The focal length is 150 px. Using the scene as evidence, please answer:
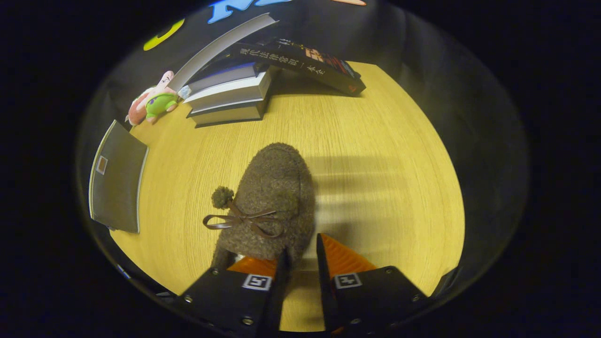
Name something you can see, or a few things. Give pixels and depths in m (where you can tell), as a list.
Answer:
- brown fuzzy shoe (274,199): 0.125 m
- wooden table (375,155): 0.221 m
- storage box (115,176)

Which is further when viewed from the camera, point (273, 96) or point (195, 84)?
point (273, 96)

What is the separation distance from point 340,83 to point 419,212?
0.298 metres

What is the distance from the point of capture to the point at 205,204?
0.191 meters

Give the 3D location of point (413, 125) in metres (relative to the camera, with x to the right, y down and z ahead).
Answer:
(0.236, -0.124, 0.256)

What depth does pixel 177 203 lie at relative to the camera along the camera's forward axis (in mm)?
191

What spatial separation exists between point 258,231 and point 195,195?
0.166 metres

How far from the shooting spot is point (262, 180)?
0.138 metres

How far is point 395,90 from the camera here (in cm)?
31.7

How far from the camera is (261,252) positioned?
0.098 m

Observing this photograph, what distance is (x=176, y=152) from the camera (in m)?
0.242

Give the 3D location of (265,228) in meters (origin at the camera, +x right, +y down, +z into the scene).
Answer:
(-0.031, 0.048, 0.112)

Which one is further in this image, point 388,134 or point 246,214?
point 388,134

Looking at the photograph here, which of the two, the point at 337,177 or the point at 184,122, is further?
the point at 184,122

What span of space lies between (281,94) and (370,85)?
0.242m

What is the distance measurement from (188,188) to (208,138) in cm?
11.9

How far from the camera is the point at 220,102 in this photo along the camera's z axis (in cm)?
21.9

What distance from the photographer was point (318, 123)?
255mm
